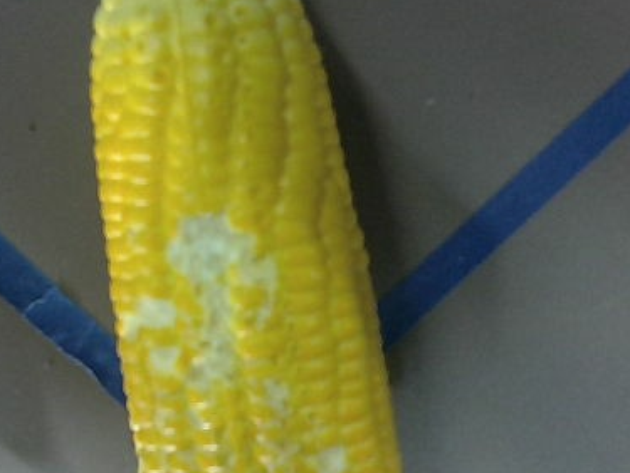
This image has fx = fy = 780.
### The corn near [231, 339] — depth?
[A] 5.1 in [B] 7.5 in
A

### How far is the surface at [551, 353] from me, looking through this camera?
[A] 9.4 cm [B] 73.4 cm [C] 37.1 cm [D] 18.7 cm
D

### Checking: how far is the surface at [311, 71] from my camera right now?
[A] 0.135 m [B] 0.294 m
A

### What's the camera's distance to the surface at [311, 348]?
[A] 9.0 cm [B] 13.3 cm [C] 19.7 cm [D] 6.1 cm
B

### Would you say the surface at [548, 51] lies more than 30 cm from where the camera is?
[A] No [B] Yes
A

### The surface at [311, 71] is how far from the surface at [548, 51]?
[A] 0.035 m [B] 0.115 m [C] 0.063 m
C

